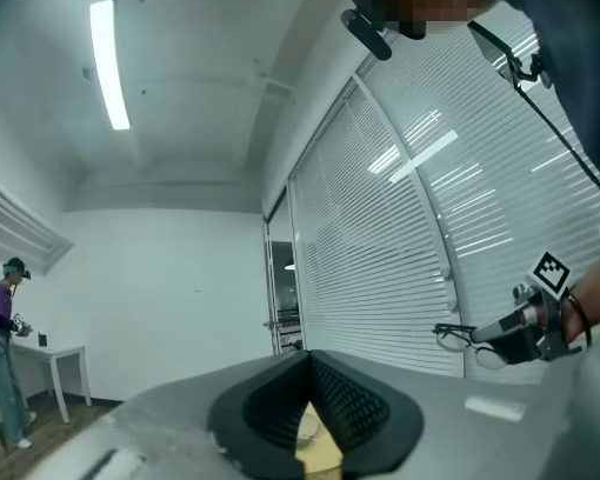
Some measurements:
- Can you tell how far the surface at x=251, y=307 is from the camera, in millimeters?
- 2031 millimeters
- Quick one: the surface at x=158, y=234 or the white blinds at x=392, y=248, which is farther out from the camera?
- The surface at x=158, y=234
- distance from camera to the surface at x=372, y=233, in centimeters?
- 79.4 centimeters
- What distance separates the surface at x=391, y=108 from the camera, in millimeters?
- 673 millimeters
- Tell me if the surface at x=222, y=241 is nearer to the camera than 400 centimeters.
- Yes
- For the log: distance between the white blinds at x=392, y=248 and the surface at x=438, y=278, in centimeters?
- 22.4 centimeters
